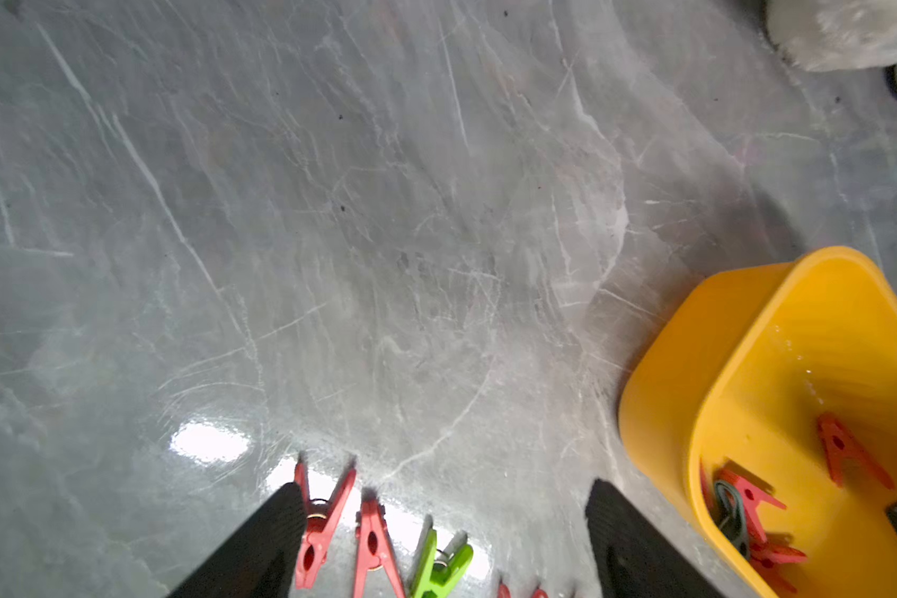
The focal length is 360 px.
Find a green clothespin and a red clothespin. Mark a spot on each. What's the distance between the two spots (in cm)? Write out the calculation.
Green clothespin: pixel (436, 580), depth ~ 19.6 cm
Red clothespin: pixel (842, 447), depth ~ 26.6 cm
Difference in the image plane ~ 30.4 cm
Depth difference = 26.6 - 19.6 = 7.0 cm
Straight-line distance = sqrt(difference in the image plane**2 + depth difference**2) = sqrt(30.4**2 + 7.0**2) = 31.2 cm
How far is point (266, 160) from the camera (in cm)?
17.3
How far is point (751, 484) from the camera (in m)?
0.243
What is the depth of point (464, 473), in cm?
20.4
